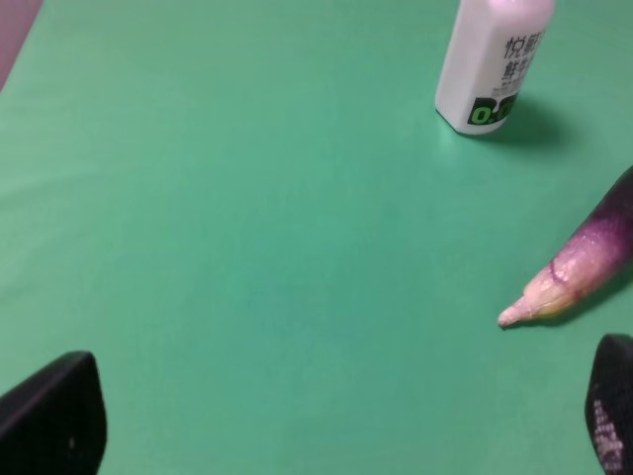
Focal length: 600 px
> please estimate depth for point (107, 310)
Use a full sentence.
The distance from the camera to point (107, 310) comes out to 38.8 centimetres.
> please estimate depth for point (267, 27)
Use a full sentence.
The distance from the camera to point (267, 27) comes out to 54.3 centimetres.
> please estimate depth for point (601, 220)
Use a full sentence.
The distance from the camera to point (601, 220) comes out to 38.9 centimetres.
> please estimate depth for point (144, 377)
Use a full sentence.
The distance from the camera to point (144, 377) comes out to 36.4 centimetres.
